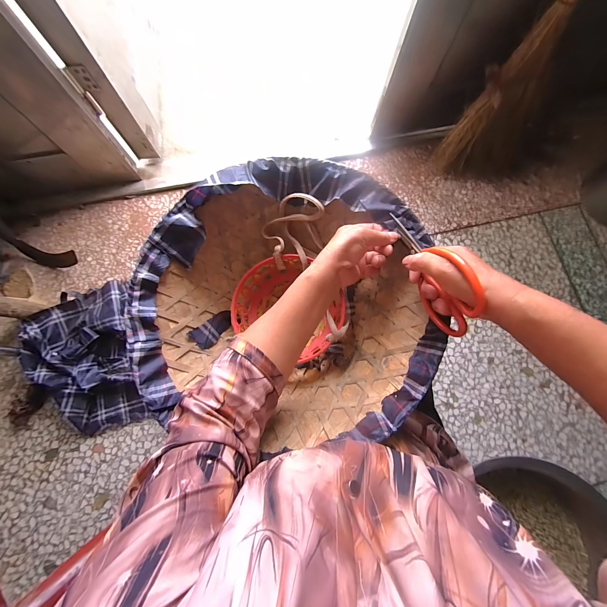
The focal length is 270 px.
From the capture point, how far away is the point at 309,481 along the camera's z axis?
0.23 m

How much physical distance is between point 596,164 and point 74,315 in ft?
5.84

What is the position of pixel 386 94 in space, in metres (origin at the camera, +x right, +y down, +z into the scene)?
(0.250, -0.627, 0.805)

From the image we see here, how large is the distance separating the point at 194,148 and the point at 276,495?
1.14 metres

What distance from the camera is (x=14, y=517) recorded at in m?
0.69

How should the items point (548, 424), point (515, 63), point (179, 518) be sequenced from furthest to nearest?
point (548, 424), point (515, 63), point (179, 518)

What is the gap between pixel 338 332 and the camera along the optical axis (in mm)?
397

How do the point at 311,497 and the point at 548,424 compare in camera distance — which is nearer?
the point at 311,497

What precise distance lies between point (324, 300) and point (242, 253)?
19.8 cm

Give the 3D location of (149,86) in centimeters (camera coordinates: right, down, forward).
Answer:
(-54.5, -76.9, 95.2)

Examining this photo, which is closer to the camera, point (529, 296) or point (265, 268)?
point (529, 296)

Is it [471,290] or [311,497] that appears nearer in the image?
[311,497]

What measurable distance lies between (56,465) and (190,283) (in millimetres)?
738

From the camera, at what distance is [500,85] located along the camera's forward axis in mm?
729

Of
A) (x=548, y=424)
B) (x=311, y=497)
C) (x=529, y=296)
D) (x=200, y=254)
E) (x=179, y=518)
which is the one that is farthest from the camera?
(x=548, y=424)

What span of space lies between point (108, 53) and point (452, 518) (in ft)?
3.60

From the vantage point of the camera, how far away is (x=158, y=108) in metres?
1.00

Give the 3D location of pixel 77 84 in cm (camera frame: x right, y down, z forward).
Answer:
(-55.1, -53.2, 65.6)

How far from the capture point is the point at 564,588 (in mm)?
172

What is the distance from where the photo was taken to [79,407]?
0.72 metres

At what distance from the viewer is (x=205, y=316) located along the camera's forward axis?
432 mm

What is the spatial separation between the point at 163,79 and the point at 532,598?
147.3 centimetres

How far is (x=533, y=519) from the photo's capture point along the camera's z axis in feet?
2.34
